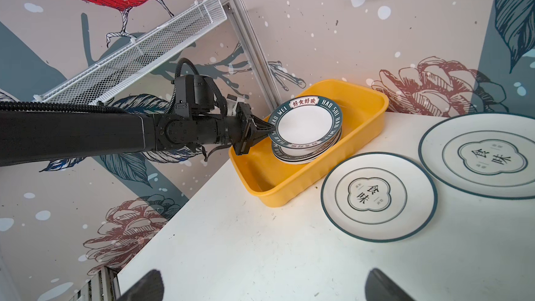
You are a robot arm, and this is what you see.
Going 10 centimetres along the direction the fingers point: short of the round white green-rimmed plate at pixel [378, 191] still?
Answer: Yes.
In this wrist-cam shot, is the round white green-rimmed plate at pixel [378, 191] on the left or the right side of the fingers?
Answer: Right.
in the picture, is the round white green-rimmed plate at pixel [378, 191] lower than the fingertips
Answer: No.
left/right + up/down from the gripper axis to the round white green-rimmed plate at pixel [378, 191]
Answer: Right 21.1 centimetres; down 12.7 centimetres.
